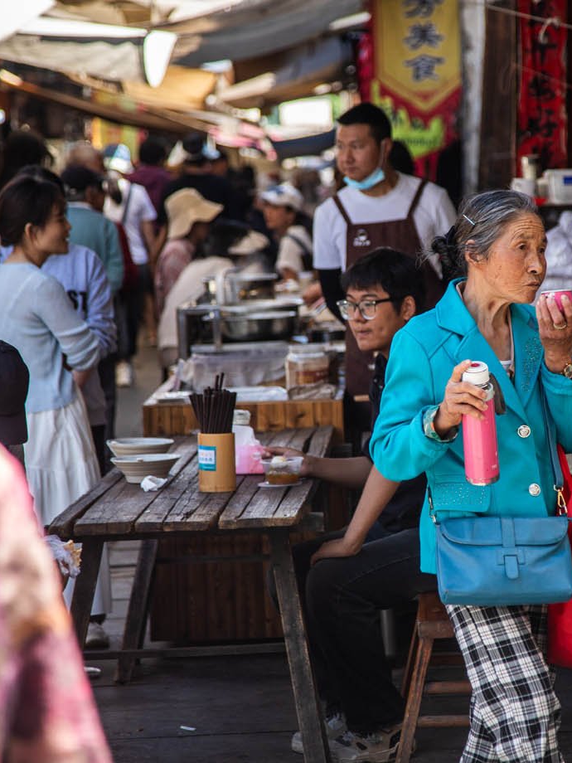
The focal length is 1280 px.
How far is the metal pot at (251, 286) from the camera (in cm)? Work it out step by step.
Opposite edges: (225, 288), (276, 285)
Actual size ≈ 31.4 cm
Size in the image = √((276 − 225)² + (288 − 285)²) = 51 px
Distance = focal length × actual size / size in the image = 1280 × 31.4 / 51 = 788.1 cm
